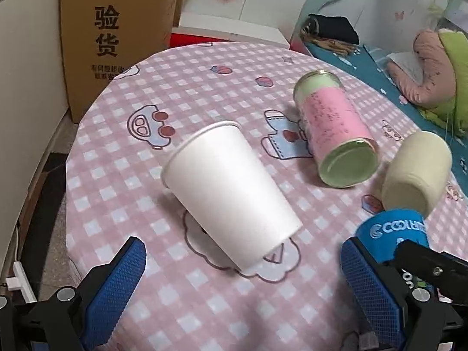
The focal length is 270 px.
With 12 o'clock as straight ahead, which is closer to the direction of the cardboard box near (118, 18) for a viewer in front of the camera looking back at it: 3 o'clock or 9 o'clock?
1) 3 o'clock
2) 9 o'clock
1

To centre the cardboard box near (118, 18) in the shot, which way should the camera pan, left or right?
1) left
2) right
1

